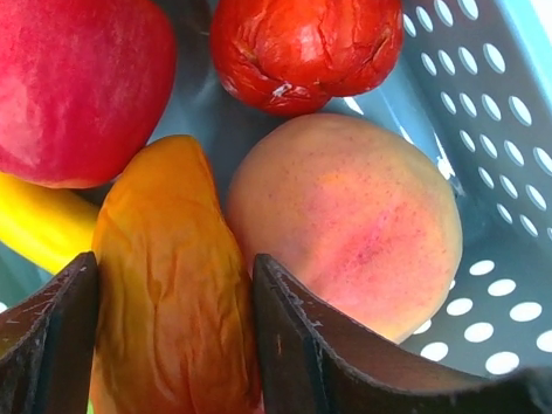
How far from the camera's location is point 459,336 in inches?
6.65

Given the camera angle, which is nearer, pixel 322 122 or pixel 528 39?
pixel 528 39

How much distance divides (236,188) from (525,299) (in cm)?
9.4

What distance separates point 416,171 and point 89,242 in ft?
0.37

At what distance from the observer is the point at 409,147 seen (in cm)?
16.2

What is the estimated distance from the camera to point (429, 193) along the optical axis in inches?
6.06

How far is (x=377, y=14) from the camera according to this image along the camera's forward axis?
147mm

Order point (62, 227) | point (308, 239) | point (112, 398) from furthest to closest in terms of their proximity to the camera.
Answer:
point (62, 227), point (308, 239), point (112, 398)

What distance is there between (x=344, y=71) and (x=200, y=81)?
68 mm

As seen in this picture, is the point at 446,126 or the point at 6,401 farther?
the point at 446,126

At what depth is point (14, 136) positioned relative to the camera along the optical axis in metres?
0.13

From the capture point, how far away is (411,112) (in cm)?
20.3

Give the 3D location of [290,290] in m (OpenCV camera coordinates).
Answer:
(0.003, 0.018, 0.114)

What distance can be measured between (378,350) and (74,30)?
0.11 metres

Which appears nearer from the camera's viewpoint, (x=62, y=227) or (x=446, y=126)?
(x=62, y=227)

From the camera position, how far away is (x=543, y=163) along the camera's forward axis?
145mm

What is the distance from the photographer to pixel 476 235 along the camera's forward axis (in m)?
0.21

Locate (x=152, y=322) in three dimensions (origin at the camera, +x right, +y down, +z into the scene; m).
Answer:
(-0.030, 0.028, 0.120)

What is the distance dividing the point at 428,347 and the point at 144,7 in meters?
0.14

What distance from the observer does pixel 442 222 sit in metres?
0.15

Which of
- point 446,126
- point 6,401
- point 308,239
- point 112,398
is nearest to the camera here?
point 6,401

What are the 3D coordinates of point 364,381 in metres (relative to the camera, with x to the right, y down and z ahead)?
(0.010, 0.021, 0.063)

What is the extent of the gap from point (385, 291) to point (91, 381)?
8.5 centimetres
